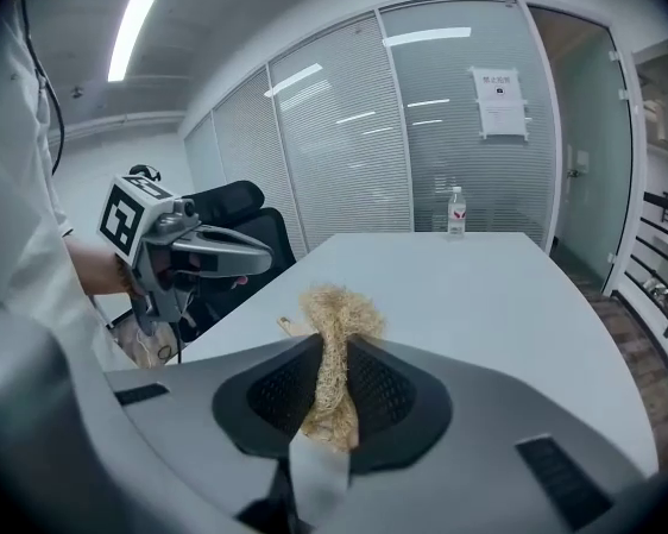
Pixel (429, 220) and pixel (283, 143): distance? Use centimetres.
132.0 cm

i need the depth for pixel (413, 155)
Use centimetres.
Pixel (413, 155) sits about 96.0 cm away.

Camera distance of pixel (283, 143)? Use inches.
I'd say 50.6 in.

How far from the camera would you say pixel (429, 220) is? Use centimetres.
111.9 cm from the camera.

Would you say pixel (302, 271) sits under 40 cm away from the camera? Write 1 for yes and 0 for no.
0

